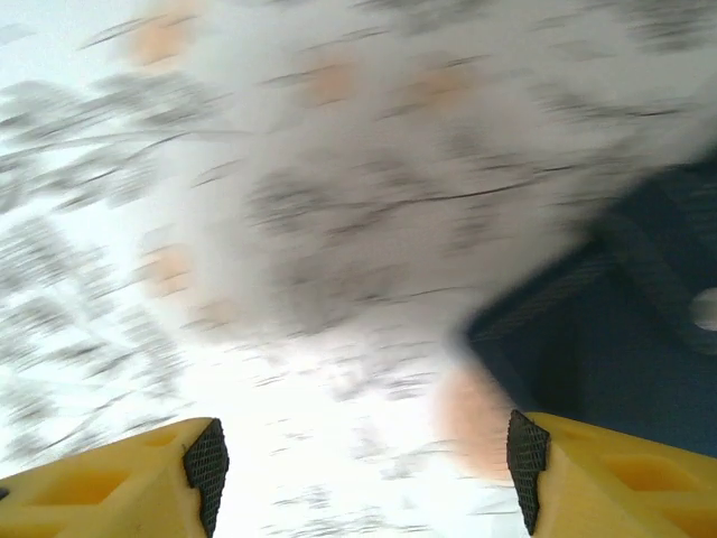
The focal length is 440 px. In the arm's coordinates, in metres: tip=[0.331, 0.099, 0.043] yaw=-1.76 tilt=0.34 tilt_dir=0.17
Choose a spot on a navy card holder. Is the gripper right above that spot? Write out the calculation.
Navy card holder: at (627, 336)
Where the gripper would land: (379, 381)
Offset right in the picture ≈ 0.066 m
Offset up in the picture ≈ 0.014 m
Picture right, in the arm's axes = (cos(yaw), sin(yaw)) = (cos(-1.76), sin(-1.76)) = (-0.188, -0.982)
Picture up, in the arm's axes = (-sin(yaw), cos(yaw)) = (0.982, -0.188)
Move = offset right × picture right + offset up × picture up = 0.066 × (-0.188, -0.982) + 0.014 × (0.982, -0.188) = (0.001, -0.067) m
New position = tip + move = (0.331, 0.099) + (0.001, -0.067) = (0.332, 0.032) m
Length of the move = √(0.001² + (-0.067)²) = 0.067 m
Lined up (within 0.02 m)? 0.067 ≥ 0.02, so no
